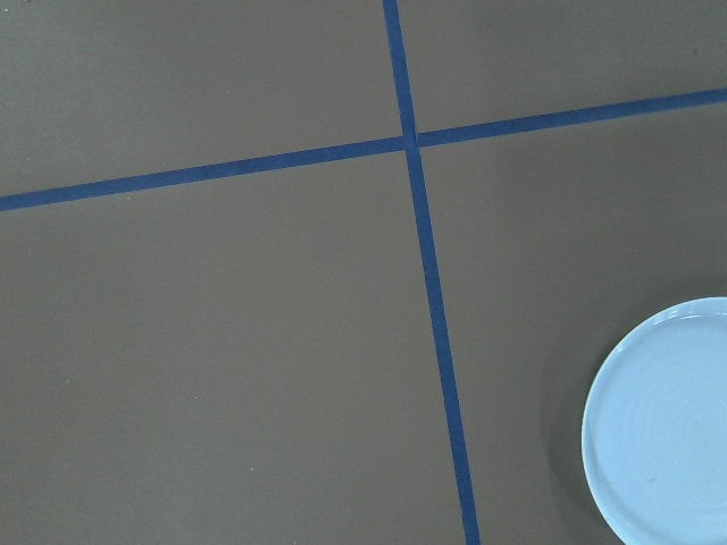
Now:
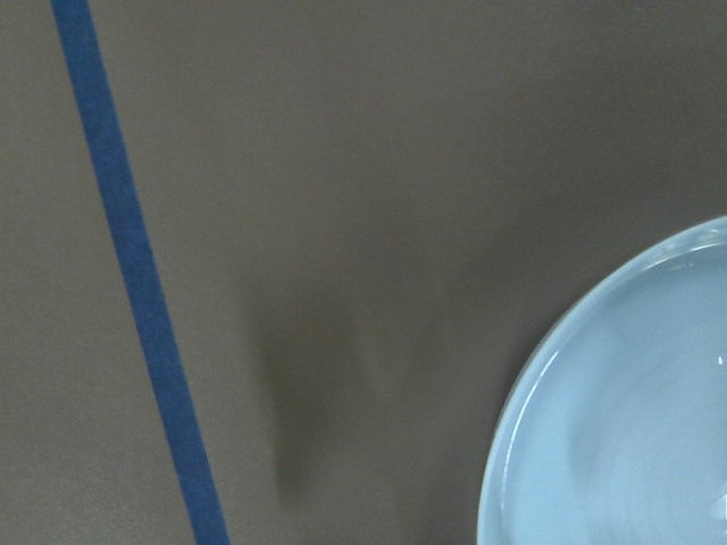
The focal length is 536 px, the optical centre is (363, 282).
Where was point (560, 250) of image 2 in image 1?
[620, 307]
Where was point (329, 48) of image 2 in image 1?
[516, 209]
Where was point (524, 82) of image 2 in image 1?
[605, 228]
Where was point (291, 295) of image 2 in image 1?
[490, 319]
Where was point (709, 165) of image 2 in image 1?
[696, 272]
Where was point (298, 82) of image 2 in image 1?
[500, 223]
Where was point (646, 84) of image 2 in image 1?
[665, 232]
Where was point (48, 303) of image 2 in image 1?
[383, 314]
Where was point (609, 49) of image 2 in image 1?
[647, 215]
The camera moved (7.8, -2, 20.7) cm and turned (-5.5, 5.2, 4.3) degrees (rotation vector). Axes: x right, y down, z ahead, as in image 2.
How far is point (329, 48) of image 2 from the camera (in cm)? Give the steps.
Same point in image 1: (516, 209)
Lens distortion: small
Corrected for the turn = (516, 209) rotated by (5.5, -5.2, -4.3) degrees = (459, 148)
Disparity in x = 459 − 329 = 130 px
Pixels from centre = 459 − 363 = 96 px
Depth = (focal length × move right − pixels from centre × move ahead) / disparity = (536 × 7.8 − 96 × 20.7) / 130 = (4180.8 − 1987.2) / 130 = 2193.6 / 130 = 16.9 cm
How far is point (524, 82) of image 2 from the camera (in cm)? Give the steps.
Same point in image 1: (605, 228)
Lens distortion: small
Corrected for the turn = (605, 228) rotated by (5.5, -5.2, -4.3) degrees = (545, 162)
Disparity in y = 162 − 82 = 80 px
Pixels from centre = 162 − 282 = -120 px
Depth = (focal length × move down − pixels from centre × move ahead) / disparity = (536 × (-2) − (-120) × 20.7) / 80 = (-1072 − (-2484)) / 80 = 1412 / 80 = 17.6 cm
